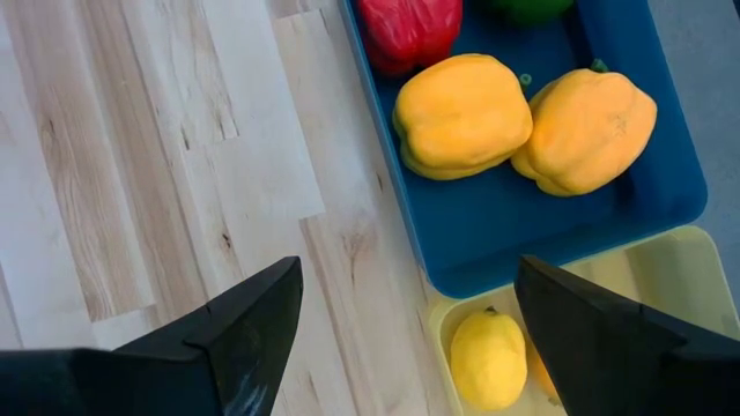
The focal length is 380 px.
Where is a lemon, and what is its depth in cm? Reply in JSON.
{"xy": [487, 350], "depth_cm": 23.7}
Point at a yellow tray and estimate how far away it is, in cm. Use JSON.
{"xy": [664, 272], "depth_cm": 27.1}
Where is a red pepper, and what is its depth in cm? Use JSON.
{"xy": [412, 27], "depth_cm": 22.4}
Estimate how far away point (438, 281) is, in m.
0.237
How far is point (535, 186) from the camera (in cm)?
29.1
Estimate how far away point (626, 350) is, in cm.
6.6
